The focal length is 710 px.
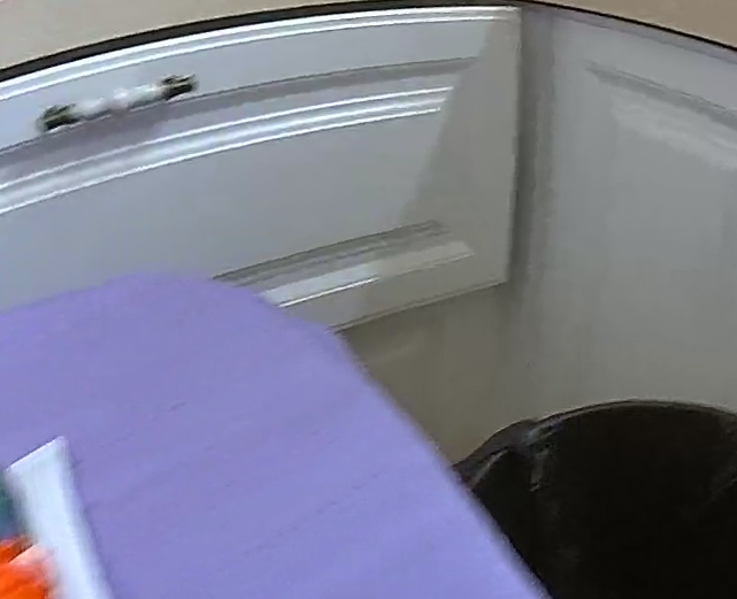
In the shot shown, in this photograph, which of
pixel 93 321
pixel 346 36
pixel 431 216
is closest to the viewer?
pixel 93 321

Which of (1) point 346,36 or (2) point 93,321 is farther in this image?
(1) point 346,36

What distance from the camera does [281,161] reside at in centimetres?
60.5

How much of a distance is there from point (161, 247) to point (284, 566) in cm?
43.0

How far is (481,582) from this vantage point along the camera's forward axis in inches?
7.51

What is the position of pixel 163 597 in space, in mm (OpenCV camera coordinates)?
(-60, 87, 188)

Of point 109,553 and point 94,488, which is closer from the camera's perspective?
point 109,553

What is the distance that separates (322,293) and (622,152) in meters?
0.322

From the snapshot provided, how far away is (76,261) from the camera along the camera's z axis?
54.5 cm

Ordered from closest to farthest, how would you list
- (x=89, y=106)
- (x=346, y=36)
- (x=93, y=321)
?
(x=93, y=321), (x=89, y=106), (x=346, y=36)

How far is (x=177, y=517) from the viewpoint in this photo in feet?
0.714

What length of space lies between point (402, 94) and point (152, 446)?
0.471 metres

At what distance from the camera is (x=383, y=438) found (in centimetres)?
25.1

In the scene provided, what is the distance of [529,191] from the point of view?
0.768 m

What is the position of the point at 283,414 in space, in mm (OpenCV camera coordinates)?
(-32, 44, 265)

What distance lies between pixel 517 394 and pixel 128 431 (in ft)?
2.276

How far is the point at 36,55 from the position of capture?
49.4 cm

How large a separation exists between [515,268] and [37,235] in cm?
53.3

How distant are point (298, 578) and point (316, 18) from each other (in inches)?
19.52

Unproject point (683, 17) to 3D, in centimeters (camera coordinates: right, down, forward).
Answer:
(25.0, -23.8, 49.5)

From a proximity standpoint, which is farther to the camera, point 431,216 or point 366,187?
point 431,216

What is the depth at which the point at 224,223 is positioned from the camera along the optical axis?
0.602 meters

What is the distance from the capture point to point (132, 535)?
211 millimetres
